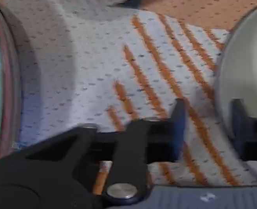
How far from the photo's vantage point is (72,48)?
0.710 ft

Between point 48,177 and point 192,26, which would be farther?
point 192,26

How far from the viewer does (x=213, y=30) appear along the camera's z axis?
0.203m

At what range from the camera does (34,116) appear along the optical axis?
0.694 ft

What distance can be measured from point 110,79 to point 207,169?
91 millimetres

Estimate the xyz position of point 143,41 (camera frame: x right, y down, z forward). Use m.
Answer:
(0.011, -0.045, 0.209)

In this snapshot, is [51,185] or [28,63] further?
[28,63]

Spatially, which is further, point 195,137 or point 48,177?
point 195,137

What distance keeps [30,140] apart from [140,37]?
0.112 meters

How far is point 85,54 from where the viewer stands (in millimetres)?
214

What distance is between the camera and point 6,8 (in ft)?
0.759

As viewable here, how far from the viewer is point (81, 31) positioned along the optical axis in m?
0.218

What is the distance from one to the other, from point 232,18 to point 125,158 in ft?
0.539

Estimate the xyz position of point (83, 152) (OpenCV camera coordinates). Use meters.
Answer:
(-0.014, 0.015, 0.089)

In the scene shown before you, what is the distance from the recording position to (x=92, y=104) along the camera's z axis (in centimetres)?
20.7

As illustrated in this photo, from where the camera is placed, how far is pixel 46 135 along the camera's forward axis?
8.16 inches
